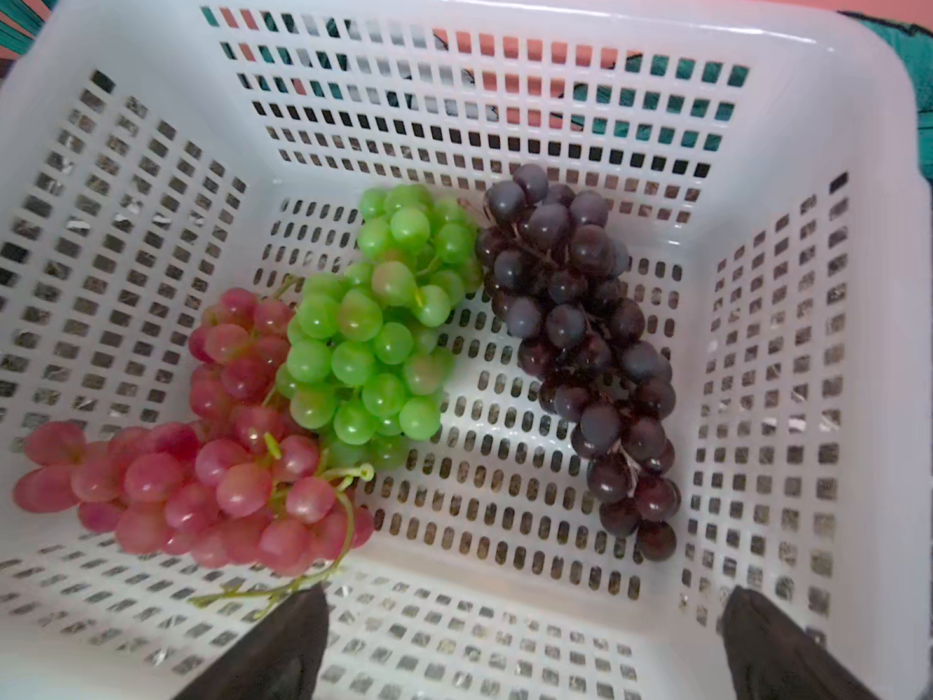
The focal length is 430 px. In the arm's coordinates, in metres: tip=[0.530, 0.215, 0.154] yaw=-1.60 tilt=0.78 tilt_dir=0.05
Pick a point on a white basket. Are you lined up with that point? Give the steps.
White basket: pixel (510, 7)
Spot straight below the gripper: (542, 556)
Gap right in the image ≈ -0.008 m
Gap up in the image ≈ 0.196 m
Image right, in the arm's axes = (cos(yaw), sin(yaw)) = (cos(-1.60), sin(-1.60)) = (-0.029, -1.000)
Image up, in the arm's axes = (-sin(yaw), cos(yaw)) = (1.000, -0.029)
Move = gap right · image right + gap up · image up = -0.008 · (-0.029, -1.000) + 0.196 · (1.000, -0.029) = (0.196, 0.002) m
Target = tip + move = (0.530, 0.215) + (0.196, 0.002) = (0.726, 0.217) m
Distance to move = √(0.196² + 0.002²) = 0.196 m
Lined up (within 0.02 m)? 0.196 ≥ 0.02, so no
